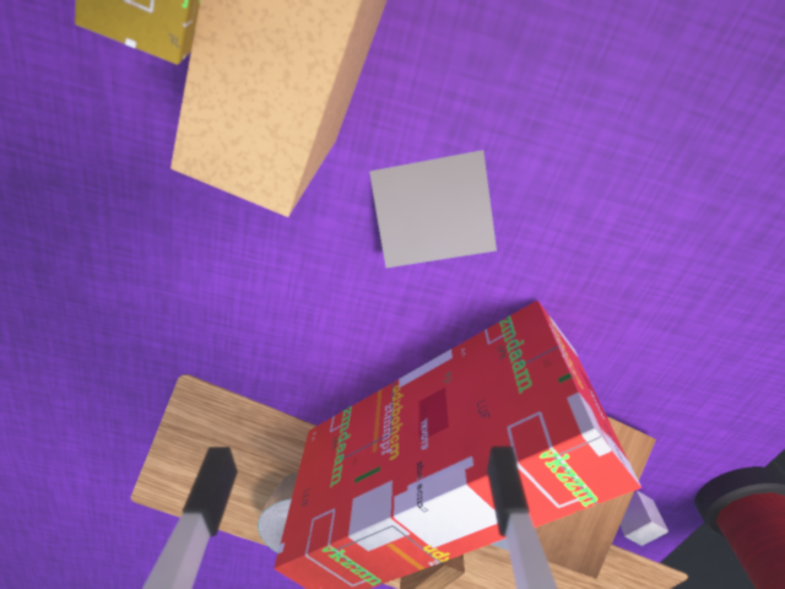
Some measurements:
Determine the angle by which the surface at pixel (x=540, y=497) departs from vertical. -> 90°
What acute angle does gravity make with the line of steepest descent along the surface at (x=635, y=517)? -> 0°
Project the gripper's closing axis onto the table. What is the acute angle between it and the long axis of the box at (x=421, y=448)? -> 38°
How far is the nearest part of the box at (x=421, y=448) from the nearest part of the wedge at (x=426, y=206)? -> 2.6 inches
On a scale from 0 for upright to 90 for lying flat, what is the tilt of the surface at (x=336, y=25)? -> 90°
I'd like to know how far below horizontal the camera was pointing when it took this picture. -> 58°
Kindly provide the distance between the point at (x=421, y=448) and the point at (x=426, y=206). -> 6.6 inches
